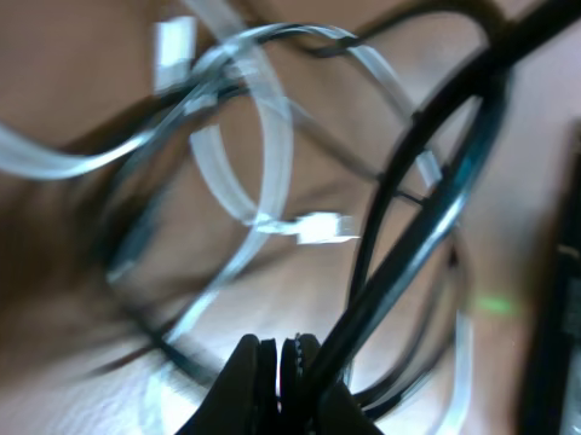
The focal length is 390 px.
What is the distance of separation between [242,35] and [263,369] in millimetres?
158

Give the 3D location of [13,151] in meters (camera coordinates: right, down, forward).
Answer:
(-0.093, -0.022, 0.129)

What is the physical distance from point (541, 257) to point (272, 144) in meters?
0.255

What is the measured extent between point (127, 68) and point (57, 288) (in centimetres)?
8.7

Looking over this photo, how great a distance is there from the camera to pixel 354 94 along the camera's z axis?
0.221 m

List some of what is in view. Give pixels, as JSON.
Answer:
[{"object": "black cable", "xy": [423, 206]}]

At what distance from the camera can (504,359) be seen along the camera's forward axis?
0.272m

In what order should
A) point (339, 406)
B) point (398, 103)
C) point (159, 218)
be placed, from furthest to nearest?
1. point (398, 103)
2. point (159, 218)
3. point (339, 406)

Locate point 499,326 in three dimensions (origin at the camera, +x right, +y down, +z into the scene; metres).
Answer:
(0.144, 0.076, 0.274)

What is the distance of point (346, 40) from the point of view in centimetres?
22.3

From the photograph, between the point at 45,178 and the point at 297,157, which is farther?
the point at 297,157

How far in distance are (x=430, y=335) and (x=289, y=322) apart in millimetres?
100

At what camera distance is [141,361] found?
144mm

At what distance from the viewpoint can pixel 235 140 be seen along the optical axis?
176 mm

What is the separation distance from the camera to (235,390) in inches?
2.61

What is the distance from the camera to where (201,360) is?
0.156 meters

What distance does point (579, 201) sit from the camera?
34.3 centimetres
